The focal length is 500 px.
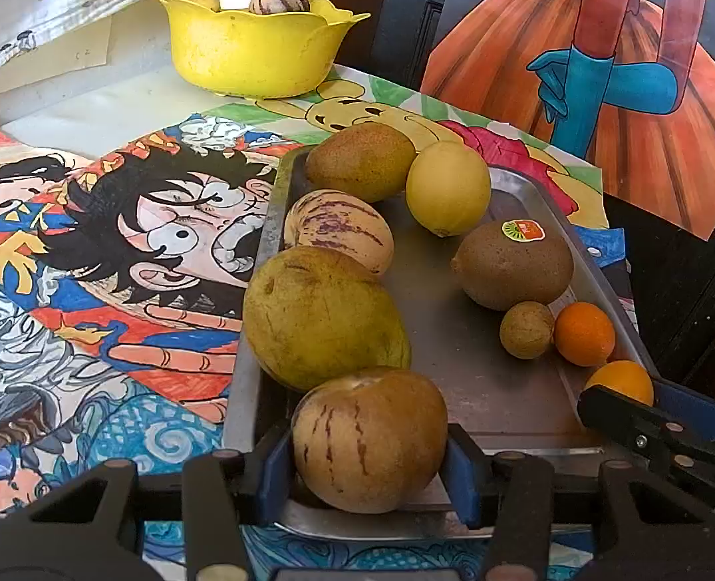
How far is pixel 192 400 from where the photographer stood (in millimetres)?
180

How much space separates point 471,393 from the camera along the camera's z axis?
0.215 meters

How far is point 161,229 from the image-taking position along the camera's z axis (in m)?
0.263

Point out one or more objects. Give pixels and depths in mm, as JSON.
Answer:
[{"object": "stickered kiwi", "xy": [515, 266], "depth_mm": 232}, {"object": "metal tray", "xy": [495, 392], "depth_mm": 217}, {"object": "small brown fruit", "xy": [527, 331], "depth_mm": 222}, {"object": "tan striped melon", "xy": [369, 439], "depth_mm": 117}, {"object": "green mango", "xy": [322, 319], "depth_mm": 160}, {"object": "yellow bowl", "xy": [249, 46], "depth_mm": 400}]

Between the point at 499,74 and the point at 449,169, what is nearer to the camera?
the point at 449,169

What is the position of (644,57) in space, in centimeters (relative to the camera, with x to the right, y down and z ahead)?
(45.5, -38.0, 63.1)

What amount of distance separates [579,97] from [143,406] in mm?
784

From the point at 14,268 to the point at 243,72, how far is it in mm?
299

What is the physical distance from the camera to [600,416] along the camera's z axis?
17.9 cm

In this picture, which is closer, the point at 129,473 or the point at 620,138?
the point at 129,473

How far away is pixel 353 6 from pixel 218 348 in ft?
1.996

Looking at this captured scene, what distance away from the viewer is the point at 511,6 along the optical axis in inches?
26.18

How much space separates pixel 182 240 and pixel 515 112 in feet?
2.205

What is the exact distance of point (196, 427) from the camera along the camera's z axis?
171mm

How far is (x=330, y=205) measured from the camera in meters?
0.224

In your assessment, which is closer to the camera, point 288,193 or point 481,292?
point 481,292

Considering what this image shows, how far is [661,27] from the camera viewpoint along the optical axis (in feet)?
1.947

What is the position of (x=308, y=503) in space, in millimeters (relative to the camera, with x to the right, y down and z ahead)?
(-16, 67, 146)
